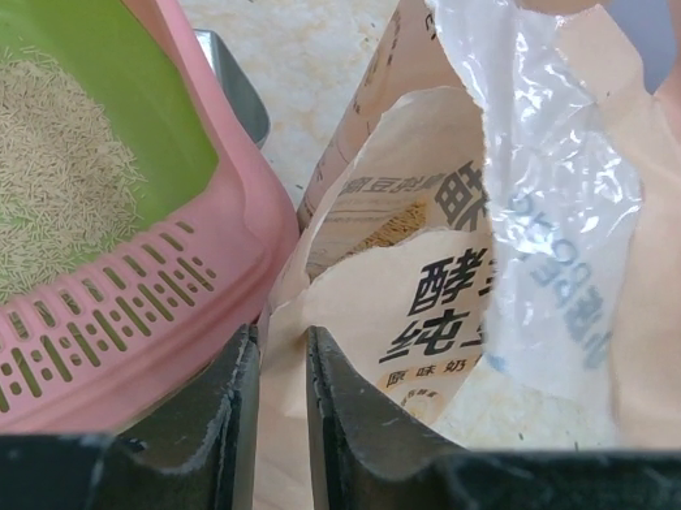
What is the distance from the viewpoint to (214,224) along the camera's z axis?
29.7 centimetres

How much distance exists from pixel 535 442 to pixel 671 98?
32.4 cm

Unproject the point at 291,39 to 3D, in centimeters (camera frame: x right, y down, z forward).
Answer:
(-5.0, -21.1, 55.4)

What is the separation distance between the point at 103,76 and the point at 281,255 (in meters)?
0.216

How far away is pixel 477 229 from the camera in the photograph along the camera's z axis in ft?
0.509

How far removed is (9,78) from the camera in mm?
387

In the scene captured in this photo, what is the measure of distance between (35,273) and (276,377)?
0.814 feet

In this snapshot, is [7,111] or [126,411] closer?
[126,411]

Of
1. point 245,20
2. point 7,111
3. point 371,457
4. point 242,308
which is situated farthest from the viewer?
point 245,20

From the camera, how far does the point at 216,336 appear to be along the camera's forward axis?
0.272 m

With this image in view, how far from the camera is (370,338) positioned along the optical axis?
16.2cm

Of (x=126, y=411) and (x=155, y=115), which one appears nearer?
(x=126, y=411)

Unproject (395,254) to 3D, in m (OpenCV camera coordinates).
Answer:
(0.013, 0.000, 0.146)

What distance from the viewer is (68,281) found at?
255 millimetres

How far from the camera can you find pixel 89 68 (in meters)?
0.408

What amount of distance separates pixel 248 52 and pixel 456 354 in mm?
415

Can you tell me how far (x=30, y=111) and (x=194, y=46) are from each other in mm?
155

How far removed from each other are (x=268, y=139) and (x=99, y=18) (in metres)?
0.157

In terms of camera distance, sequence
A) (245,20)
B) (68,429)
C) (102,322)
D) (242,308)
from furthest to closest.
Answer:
(245,20)
(242,308)
(102,322)
(68,429)

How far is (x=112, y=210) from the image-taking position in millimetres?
370

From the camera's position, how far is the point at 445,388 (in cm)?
19.9

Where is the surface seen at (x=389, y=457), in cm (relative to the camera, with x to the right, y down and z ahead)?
(0.6, 2.5, 7.1)

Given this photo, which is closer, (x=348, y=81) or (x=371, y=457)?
(x=371, y=457)
